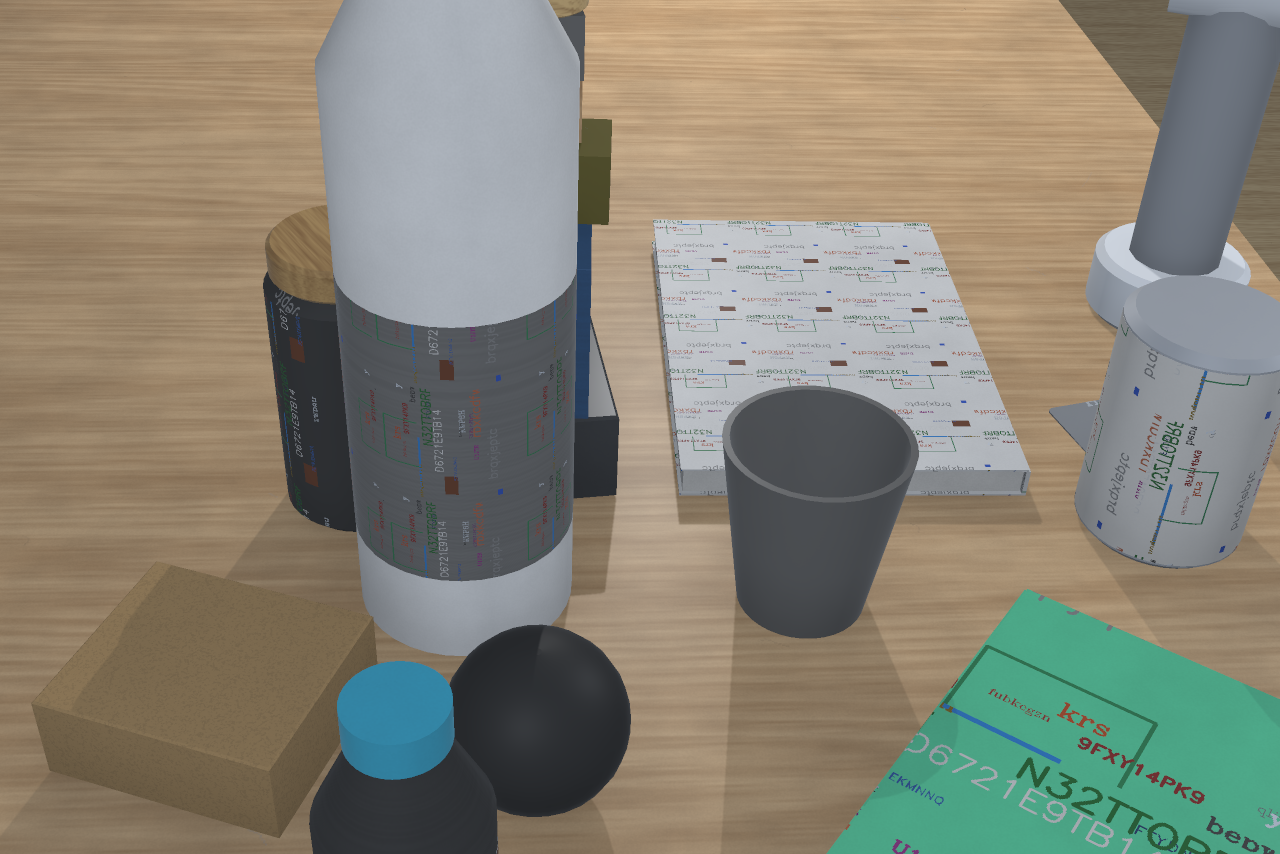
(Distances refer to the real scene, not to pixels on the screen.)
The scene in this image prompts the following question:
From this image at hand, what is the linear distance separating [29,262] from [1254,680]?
25.87 inches

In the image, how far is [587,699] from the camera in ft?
1.70

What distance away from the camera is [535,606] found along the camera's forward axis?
0.62m

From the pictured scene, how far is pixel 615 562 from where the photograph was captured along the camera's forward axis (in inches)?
26.16

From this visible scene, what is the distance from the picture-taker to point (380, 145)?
48.8cm

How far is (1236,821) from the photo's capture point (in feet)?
1.73

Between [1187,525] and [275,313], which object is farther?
[1187,525]

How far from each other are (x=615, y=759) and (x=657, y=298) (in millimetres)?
365

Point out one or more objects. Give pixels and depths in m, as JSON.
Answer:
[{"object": "can", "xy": [1183, 422], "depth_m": 0.628}, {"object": "ball", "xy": [541, 718], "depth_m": 0.511}]

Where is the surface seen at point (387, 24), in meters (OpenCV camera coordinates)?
(-0.078, -0.125, 0.478)

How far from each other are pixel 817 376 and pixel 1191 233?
0.712 feet

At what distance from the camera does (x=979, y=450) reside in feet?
2.35

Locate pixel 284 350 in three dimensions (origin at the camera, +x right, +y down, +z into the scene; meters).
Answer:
(-0.144, -0.031, 0.622)

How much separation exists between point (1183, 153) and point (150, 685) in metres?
0.56

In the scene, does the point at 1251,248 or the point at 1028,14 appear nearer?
the point at 1251,248

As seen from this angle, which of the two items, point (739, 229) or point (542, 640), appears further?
point (739, 229)

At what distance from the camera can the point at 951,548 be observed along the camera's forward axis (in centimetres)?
68.1

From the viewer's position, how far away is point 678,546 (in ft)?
2.21
